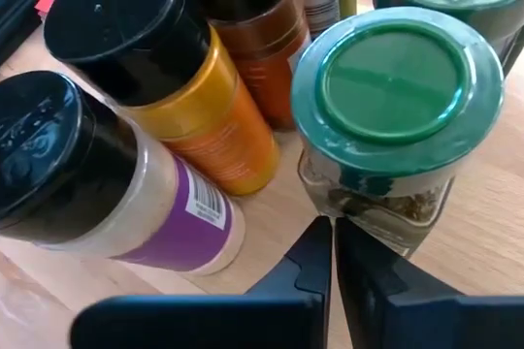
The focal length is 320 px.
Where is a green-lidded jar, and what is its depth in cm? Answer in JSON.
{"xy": [398, 83], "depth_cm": 6.6}
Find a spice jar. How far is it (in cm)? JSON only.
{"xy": [144, 48], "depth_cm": 8.6}
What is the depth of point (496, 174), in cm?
16.1
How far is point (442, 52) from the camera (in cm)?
6.6
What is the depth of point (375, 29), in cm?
7.0
